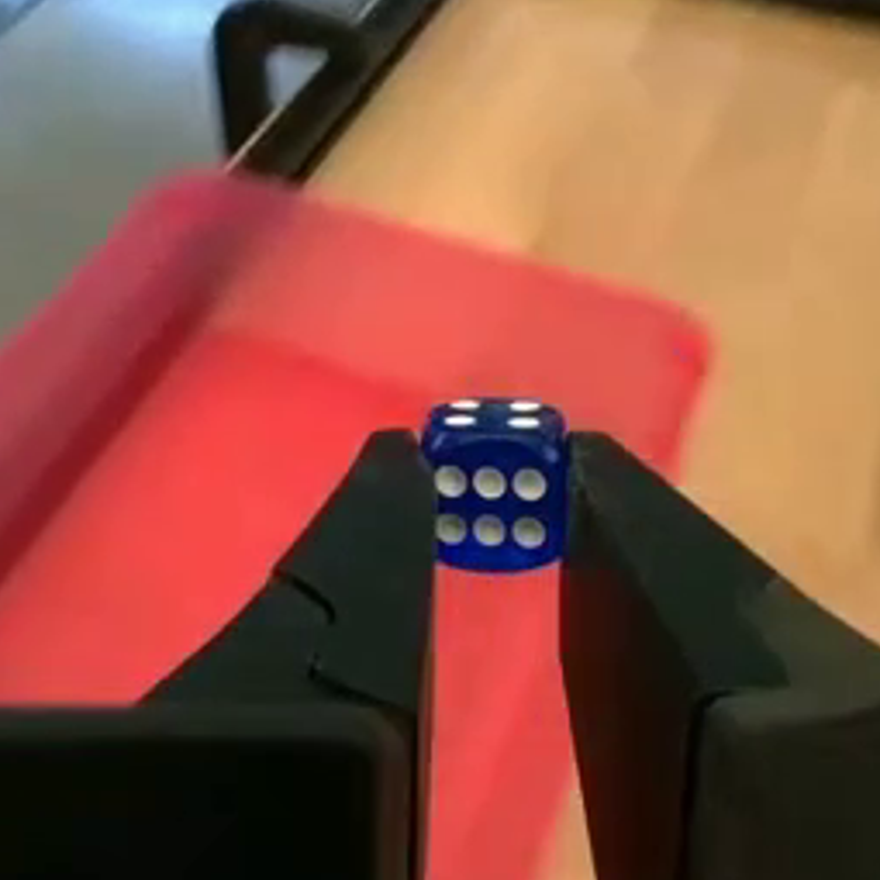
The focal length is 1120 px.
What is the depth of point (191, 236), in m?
0.41
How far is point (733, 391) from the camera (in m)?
0.40
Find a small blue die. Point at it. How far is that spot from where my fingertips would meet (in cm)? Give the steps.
Where the fingertips would meet: at (462, 487), depth ≈ 11.0 cm
Small blue die: at (498, 440), depth ≈ 10.8 cm
Forward = object depth - fingertip depth = 10.8 - 11.0 = -0.2 cm
Right of the fingertips ≈ 0.3 cm
Down from the fingertips ≈ -0.5 cm
Straight-line distance = √(forward² + right² + down²) = √((-0.2)² + 0.3² + (-0.5)²) = 0.6 cm
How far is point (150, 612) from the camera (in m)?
0.35
